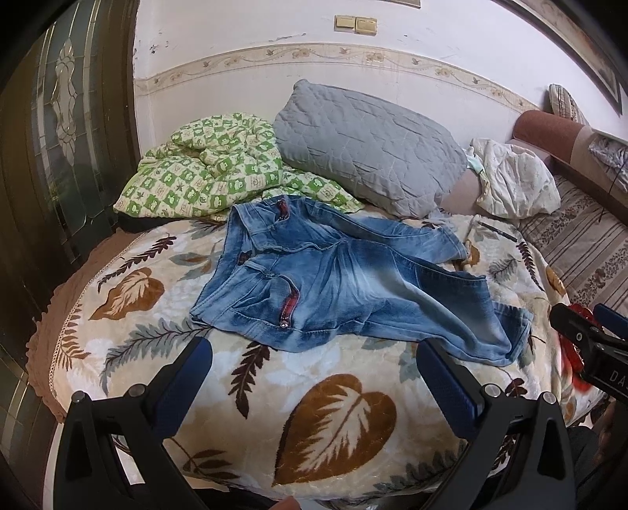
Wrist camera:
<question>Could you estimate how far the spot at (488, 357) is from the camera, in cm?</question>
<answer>26.2 cm.</answer>
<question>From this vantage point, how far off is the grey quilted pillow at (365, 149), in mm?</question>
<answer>586 mm.</answer>
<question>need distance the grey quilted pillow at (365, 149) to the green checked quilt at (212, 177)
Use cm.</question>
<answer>42.4 cm.</answer>
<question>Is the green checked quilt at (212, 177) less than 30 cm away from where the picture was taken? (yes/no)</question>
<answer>No.</answer>
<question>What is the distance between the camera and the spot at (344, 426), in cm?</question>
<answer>22.1 cm.</answer>
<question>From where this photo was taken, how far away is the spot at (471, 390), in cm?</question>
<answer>6.4 cm.</answer>
